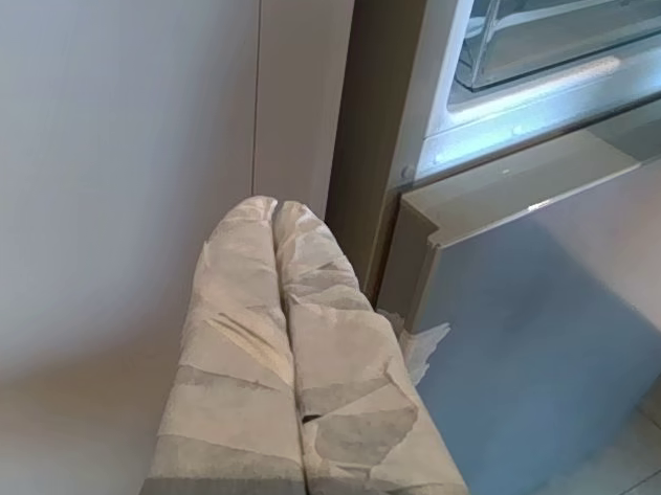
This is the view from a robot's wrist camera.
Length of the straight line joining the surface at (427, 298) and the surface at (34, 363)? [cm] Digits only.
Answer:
29.8
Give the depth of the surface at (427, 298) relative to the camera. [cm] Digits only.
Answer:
54.7
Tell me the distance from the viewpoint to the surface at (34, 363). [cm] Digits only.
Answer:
46.6
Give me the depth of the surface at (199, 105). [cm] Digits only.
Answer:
40.6
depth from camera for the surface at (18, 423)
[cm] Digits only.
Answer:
49.9
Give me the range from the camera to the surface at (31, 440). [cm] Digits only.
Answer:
52.2
